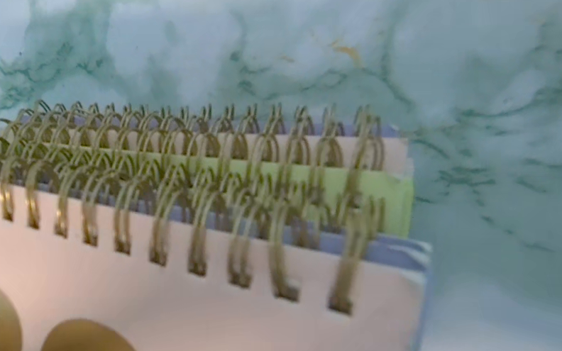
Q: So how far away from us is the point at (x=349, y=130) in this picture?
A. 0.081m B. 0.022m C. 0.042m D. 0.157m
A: D
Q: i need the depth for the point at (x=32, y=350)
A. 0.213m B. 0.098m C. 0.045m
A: B
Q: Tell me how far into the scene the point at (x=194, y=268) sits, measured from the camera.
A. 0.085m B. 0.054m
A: A
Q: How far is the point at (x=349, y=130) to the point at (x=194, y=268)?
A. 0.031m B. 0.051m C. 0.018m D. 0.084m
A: D
